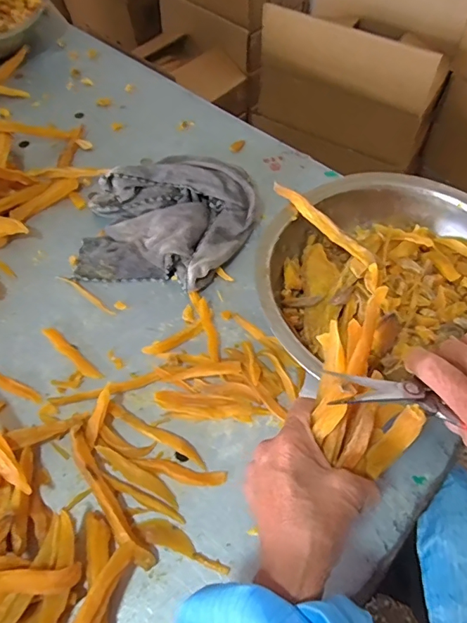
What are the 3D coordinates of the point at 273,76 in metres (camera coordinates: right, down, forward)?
(0.100, -0.579, 1.151)

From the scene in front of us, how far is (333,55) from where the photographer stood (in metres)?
1.038

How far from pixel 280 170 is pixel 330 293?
0.260 m

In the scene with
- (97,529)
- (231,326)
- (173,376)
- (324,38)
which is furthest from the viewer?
(324,38)

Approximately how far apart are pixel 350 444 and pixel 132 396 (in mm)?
244

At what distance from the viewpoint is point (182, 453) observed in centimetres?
44.6

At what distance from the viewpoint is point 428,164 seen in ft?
4.315

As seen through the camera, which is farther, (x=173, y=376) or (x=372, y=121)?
(x=372, y=121)

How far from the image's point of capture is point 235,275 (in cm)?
56.7

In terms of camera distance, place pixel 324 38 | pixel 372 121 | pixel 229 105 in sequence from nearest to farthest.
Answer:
pixel 324 38, pixel 372 121, pixel 229 105

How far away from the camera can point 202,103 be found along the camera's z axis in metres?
0.742

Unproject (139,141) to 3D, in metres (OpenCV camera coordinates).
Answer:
(-0.142, -0.257, 0.709)

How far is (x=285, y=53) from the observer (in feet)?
3.563

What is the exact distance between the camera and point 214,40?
156.2cm

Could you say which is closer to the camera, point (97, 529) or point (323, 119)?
point (97, 529)

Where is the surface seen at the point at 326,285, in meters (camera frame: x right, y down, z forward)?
(0.101, -0.029, 0.507)

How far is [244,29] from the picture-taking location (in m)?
1.465

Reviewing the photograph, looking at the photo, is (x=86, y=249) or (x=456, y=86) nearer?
(x=86, y=249)

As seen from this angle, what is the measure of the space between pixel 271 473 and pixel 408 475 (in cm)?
19.0

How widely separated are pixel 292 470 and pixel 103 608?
0.193 m

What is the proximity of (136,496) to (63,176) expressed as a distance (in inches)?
16.81

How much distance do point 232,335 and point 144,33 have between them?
1.753 metres

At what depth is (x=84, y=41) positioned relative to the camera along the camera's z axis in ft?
2.719
